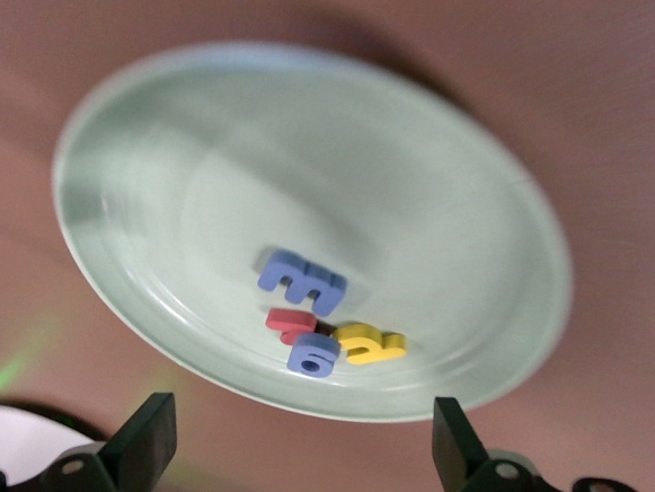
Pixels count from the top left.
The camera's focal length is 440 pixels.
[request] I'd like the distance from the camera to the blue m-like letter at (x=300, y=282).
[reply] It's 0.191 m away.
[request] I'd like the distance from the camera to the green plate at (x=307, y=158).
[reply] It's 0.152 m away.
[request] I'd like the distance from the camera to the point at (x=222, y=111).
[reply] It's 0.144 m away.
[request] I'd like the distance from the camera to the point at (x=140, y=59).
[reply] It's 0.145 m away.
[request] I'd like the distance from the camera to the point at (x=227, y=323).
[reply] It's 0.232 m away.
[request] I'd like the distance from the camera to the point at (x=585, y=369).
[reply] It's 0.204 m away.
